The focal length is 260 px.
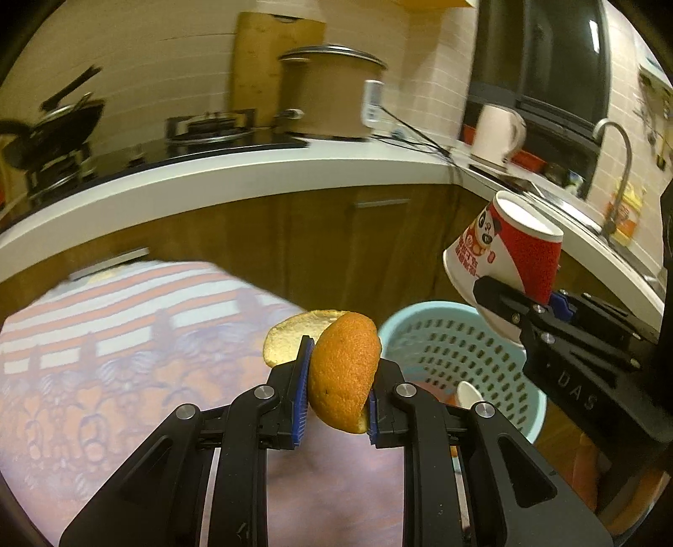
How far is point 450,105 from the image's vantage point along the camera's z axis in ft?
2.957

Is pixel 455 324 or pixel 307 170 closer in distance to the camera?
pixel 307 170

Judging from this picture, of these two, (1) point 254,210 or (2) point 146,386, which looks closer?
(2) point 146,386

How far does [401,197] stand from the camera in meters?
0.526

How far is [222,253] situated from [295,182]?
0.158m

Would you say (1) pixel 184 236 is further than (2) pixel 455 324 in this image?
No

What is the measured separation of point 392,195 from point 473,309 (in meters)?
0.279

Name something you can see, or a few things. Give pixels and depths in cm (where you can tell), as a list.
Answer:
- orange peel (343, 370): 8.3 cm
- sink tap (627, 163)
- brown pot (328, 101): 47.4 cm
- white kettle (496, 131): 66.5 cm
- white counter (253, 185): 32.8 cm
- light blue perforated trash basket (438, 349): 43.1 cm

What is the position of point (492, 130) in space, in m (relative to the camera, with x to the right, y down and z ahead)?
(0.552, -0.521, 0.676)

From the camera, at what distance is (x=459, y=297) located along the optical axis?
0.681 m

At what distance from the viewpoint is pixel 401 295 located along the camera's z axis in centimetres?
79.2

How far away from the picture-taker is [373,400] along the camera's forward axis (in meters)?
0.076

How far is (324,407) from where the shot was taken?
81 mm

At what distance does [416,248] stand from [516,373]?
0.438 m

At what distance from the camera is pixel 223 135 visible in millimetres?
445

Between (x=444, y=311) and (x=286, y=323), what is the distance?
1.021 ft

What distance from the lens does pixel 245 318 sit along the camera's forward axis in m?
0.247

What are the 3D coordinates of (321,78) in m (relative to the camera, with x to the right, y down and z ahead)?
(-0.032, -0.435, 0.436)
